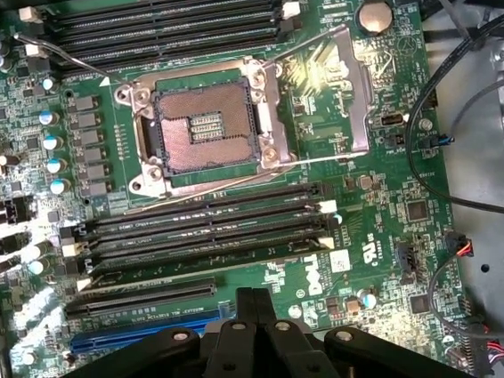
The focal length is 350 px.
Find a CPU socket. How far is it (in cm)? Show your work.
Location: (207, 124)
Edge pixels: (159, 134), (253, 118)
Span in the image = √((253 - 159)² + (134 - 118)²) = 95 px
True span ≈ 5.8 cm
Depth = focal length · true span / span in the image = 350 · 5.8 / 95 = 21.4 cm
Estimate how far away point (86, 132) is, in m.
0.21
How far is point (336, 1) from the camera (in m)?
0.22
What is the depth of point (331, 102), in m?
0.22
